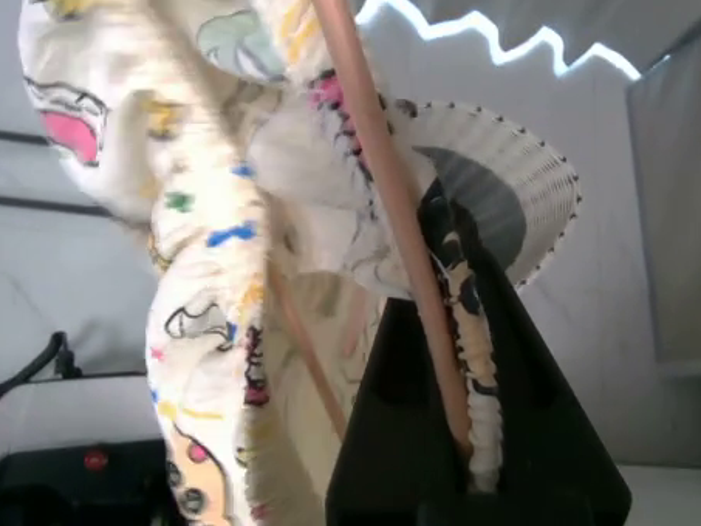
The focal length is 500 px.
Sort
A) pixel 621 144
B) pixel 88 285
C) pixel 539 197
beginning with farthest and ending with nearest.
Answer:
pixel 621 144, pixel 88 285, pixel 539 197

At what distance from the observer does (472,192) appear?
1011mm

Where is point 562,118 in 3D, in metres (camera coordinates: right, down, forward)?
(0.575, -0.394, 1.317)

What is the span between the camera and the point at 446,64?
51.09 inches

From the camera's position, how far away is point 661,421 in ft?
3.915

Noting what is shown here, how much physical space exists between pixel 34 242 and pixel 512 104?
1.172 meters

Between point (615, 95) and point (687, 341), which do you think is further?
point (615, 95)

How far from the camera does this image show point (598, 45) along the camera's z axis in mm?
1317

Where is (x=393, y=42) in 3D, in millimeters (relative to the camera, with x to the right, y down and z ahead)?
(112, -566, 1288)

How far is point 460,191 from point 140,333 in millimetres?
730

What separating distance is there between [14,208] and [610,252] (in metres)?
1.396

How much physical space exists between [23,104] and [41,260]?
358 mm

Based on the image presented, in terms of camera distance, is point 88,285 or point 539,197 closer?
point 539,197

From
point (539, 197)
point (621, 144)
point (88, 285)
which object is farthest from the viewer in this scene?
point (621, 144)

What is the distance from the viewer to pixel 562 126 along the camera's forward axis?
4.306 feet

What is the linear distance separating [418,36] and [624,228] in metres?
0.745

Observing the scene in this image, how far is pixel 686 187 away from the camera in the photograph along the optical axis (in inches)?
46.21

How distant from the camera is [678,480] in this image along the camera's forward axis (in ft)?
3.390

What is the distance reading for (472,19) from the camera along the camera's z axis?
129.9 centimetres

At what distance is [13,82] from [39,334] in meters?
0.563

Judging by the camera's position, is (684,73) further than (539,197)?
Yes

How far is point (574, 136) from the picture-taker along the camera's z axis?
1312mm

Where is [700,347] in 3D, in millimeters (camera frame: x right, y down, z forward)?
(824, 199, 1101)
